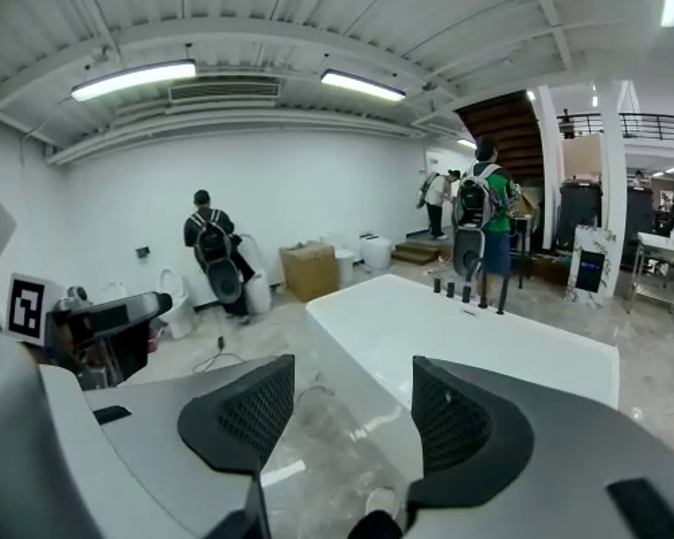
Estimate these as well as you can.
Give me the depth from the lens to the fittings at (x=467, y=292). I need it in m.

Approximately 1.00 m

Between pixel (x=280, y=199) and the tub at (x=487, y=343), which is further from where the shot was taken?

Pixel (x=280, y=199)

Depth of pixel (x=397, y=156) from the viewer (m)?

Approximately 3.93 m

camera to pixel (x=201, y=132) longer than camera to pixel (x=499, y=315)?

Yes

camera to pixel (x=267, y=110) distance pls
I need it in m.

Approximately 2.17 m

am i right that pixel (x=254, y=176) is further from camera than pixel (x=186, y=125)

Yes

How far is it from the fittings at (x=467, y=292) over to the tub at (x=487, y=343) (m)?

Approximately 0.35 m

